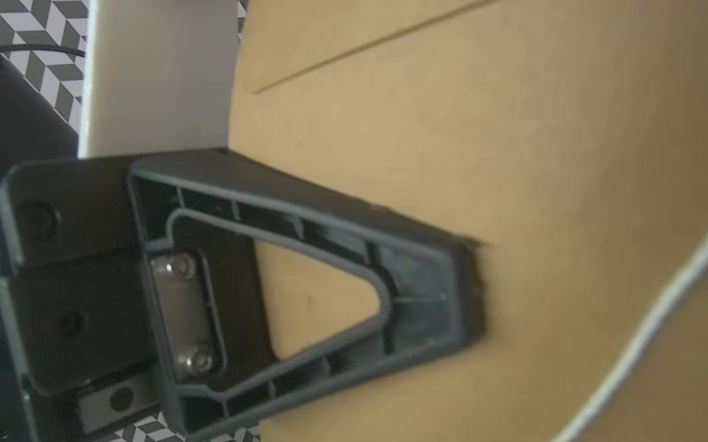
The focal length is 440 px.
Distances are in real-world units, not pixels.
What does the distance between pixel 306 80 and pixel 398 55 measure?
21 millimetres

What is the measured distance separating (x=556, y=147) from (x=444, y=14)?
0.024 m

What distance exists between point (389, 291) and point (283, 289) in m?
0.038

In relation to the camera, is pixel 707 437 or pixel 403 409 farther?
pixel 403 409

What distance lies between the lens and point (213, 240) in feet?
0.333

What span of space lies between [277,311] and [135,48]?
0.071 meters

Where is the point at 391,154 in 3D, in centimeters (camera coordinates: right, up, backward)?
(0.6, 1.0, -7.5)

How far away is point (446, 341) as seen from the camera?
69 millimetres

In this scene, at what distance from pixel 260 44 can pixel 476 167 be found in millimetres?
57

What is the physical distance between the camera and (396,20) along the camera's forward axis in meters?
0.072

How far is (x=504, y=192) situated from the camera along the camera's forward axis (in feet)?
0.213

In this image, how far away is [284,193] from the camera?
0.258ft

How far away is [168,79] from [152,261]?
0.148 ft

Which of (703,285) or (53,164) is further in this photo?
(53,164)

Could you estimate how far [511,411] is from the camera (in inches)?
2.94

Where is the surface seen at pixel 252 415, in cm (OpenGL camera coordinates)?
(-2.3, -4.1, -9.7)

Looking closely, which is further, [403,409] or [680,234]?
[403,409]

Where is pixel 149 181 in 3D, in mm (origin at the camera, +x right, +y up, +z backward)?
(-48, 9, -99)

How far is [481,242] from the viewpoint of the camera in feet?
0.223

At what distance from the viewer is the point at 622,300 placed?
6.0 cm

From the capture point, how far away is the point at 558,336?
66mm
